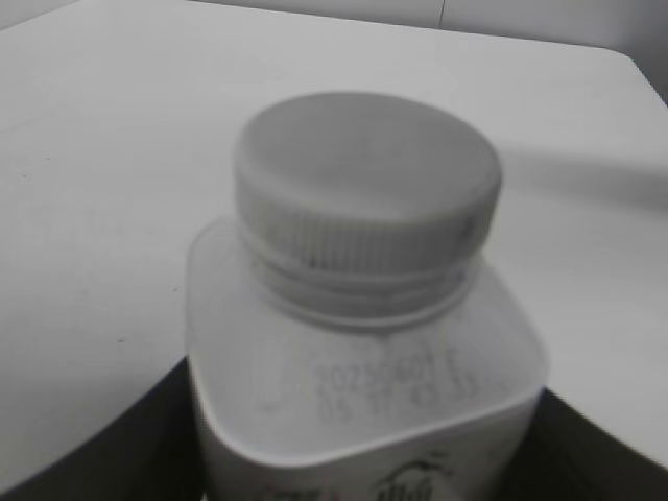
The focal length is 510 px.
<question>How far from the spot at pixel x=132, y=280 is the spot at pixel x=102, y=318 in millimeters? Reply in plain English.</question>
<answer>23 mm or so.</answer>
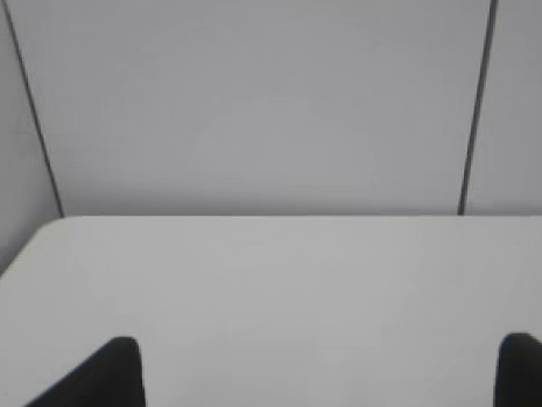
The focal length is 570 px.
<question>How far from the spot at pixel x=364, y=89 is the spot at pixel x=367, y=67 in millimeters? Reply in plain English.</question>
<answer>20 mm or so.</answer>
